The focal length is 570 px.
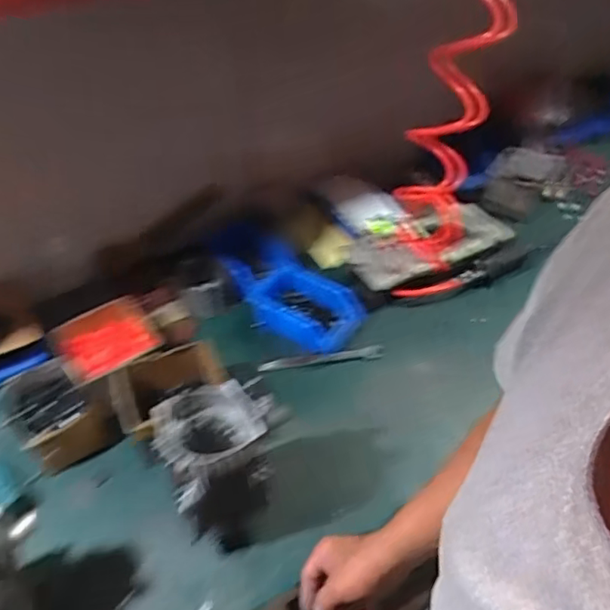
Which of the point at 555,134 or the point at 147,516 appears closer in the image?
the point at 147,516

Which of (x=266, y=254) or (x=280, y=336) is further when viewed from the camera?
(x=266, y=254)

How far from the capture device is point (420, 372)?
1.026m

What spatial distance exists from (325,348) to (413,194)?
1.118 ft

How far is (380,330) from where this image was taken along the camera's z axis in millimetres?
1100

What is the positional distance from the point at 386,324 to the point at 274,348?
0.224 metres

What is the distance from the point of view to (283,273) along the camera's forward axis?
111.4 cm

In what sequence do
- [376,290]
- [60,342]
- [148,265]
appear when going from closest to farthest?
[60,342] < [376,290] < [148,265]

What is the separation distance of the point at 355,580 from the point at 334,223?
79.1 cm

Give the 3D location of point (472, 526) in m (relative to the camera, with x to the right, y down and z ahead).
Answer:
(0.086, 0.114, 0.297)

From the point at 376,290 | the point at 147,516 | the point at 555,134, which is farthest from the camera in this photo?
the point at 555,134

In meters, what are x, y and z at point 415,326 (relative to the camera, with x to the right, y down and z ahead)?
(0.214, 0.042, 1.112)

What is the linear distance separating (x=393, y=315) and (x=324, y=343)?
0.547 ft

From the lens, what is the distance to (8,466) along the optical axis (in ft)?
3.066

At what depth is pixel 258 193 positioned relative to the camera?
1.438 metres

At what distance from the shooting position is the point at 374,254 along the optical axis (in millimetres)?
1162

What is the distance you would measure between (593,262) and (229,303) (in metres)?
0.949

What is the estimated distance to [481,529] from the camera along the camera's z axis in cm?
28.7

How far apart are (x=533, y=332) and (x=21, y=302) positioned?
1169 mm

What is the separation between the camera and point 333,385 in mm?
1011

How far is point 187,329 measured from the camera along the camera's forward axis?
1.097m

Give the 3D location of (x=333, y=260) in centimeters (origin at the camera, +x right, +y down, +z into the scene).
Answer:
(6.1, -9.7, 123.7)

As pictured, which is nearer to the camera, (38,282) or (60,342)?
(60,342)
